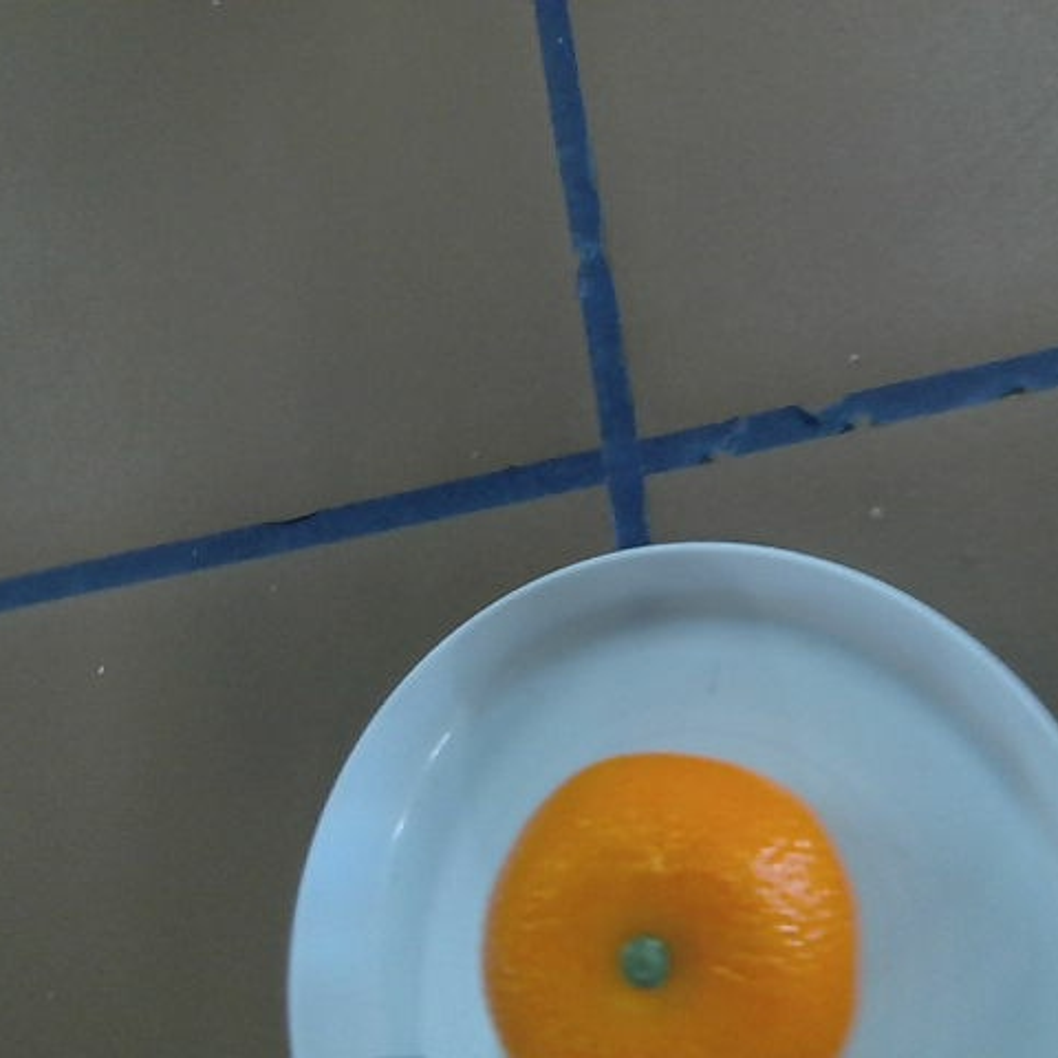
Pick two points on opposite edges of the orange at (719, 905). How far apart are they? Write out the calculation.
Actual size ≈ 7.6 cm
Edge pixels: (492, 905), (854, 905)
Size in pixels = 854 - 492 = 362 px
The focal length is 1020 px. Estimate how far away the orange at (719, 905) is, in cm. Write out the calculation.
Depth = focal length * actual size / size in pixels = 1020 * 7.6 / 362 = 21.4 cm
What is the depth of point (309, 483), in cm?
28.6
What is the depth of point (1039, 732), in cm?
21.1
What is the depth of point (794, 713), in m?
0.239
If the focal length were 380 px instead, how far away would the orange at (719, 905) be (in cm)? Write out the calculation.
Depth = focal length * actual size / size in pixels = 380 * 7.6 / 362 = 8.0 cm
